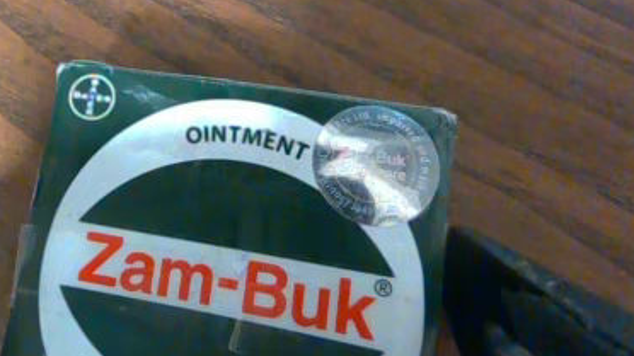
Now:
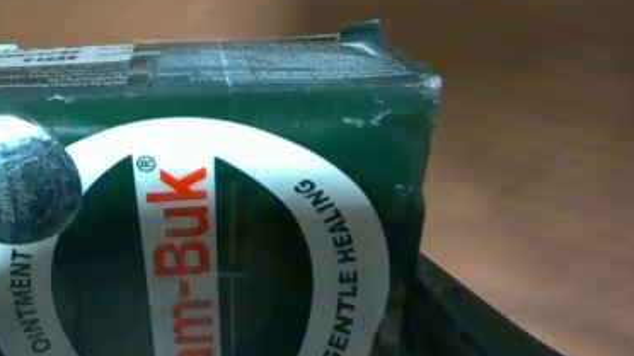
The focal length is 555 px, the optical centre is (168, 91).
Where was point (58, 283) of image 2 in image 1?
moved
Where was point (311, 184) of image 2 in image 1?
moved
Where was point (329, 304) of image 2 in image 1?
moved
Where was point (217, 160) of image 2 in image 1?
moved
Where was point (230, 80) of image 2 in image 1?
moved
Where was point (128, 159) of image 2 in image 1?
moved
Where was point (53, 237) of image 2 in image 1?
moved
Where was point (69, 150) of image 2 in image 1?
moved
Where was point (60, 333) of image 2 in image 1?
moved
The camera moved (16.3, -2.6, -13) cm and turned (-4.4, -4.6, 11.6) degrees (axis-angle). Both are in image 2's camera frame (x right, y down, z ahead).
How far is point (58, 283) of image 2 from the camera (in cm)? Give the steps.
Same point in image 1: it moved, so can't triangulate
Estimated depth: about 6.9 cm
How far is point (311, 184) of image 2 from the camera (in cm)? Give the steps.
Same point in image 1: it moved, so can't triangulate
Estimated depth: about 6.4 cm
